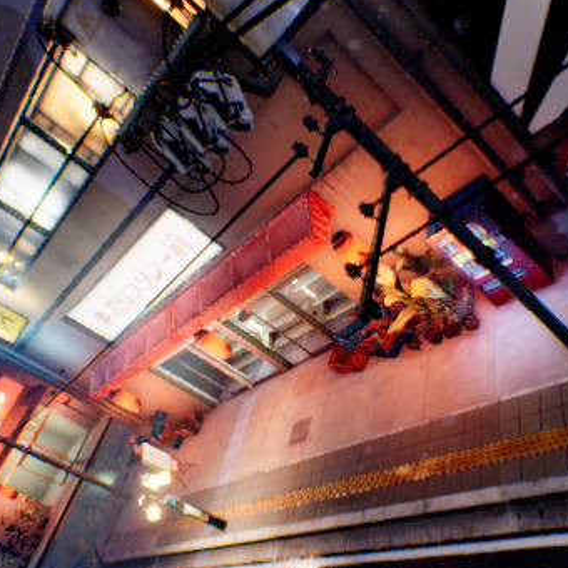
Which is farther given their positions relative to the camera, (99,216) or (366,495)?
(99,216)

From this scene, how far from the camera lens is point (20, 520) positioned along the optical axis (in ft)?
80.6

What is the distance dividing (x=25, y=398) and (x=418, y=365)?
22.9 m

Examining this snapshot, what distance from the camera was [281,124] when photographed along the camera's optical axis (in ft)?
31.1

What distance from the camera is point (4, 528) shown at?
2402cm

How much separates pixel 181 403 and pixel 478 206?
12325 mm

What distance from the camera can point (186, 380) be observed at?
16987 mm

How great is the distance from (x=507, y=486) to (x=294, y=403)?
680cm

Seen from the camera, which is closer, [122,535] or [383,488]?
[383,488]

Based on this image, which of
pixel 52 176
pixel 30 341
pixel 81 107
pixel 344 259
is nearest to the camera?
pixel 344 259

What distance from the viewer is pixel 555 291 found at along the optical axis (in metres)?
8.82

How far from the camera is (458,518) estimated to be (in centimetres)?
782

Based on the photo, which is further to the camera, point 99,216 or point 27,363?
point 27,363

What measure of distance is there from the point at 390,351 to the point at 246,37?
776 cm

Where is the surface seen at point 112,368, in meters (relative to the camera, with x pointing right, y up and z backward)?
(-4.91, -2.51, -15.60)

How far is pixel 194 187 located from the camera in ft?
36.1

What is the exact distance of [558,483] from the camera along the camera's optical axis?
22.1ft

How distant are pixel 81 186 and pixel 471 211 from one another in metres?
8.92

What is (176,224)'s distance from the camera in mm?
11824

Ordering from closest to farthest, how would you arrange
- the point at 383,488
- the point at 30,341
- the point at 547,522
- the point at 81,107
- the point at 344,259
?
1. the point at 547,522
2. the point at 383,488
3. the point at 344,259
4. the point at 81,107
5. the point at 30,341

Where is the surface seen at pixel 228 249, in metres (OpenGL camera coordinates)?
(-1.20, 0.71, -12.07)

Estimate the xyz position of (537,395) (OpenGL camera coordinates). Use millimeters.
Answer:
(3878, -1715, -7848)

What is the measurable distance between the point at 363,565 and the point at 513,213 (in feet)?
21.5
